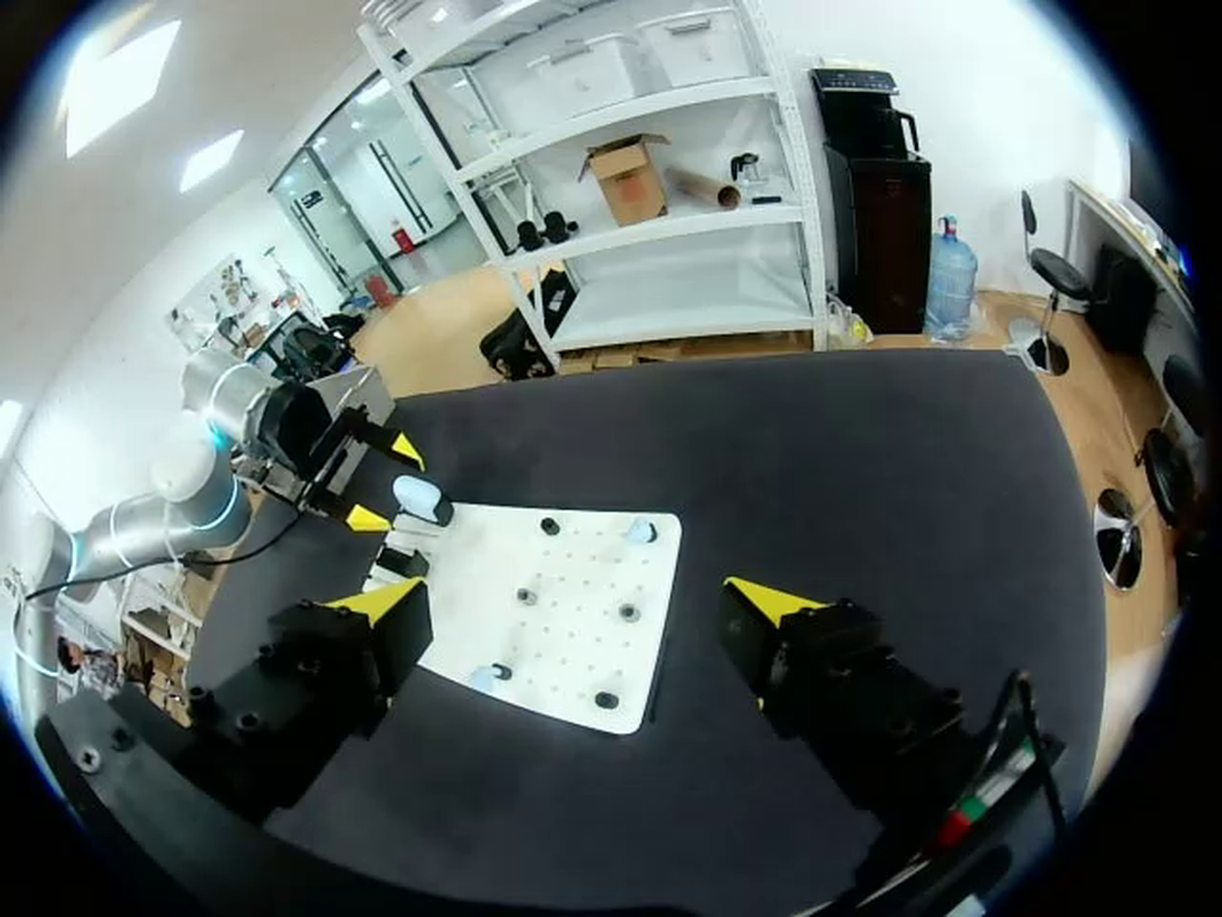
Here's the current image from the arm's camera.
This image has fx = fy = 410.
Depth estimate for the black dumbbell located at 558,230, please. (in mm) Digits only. 1300
